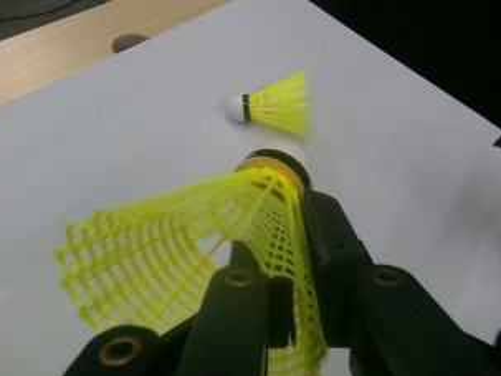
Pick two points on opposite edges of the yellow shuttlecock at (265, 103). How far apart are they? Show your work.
True size ≈ 7.9 cm
Edges: (227, 103), (306, 103)
Size in the image = 306 − 227 = 79 px
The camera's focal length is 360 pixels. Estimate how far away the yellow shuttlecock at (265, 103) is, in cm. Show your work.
Depth = focal length × true size ÷ size in the image = 360 × 7.9 ÷ 79 = 36.0 cm
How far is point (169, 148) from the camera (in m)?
0.339
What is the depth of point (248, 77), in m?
0.411
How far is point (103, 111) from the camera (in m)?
0.343
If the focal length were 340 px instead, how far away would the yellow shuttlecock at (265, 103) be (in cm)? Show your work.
Depth = focal length × true size ÷ size in the image = 340 × 7.9 ÷ 79 = 34.0 cm
